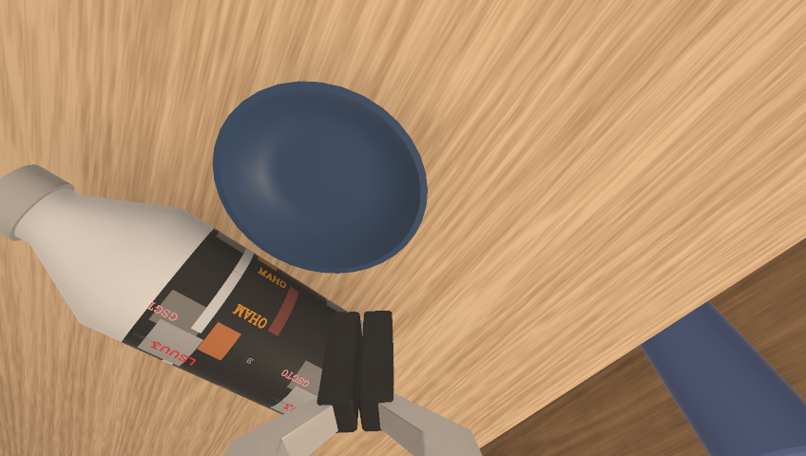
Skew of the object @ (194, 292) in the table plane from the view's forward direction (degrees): 49
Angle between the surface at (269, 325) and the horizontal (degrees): 59
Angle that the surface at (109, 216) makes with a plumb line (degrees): 7
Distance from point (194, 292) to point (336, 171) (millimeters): 80
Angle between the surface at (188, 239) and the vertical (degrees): 2
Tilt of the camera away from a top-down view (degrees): 34
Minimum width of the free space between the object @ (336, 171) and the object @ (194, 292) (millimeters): 8
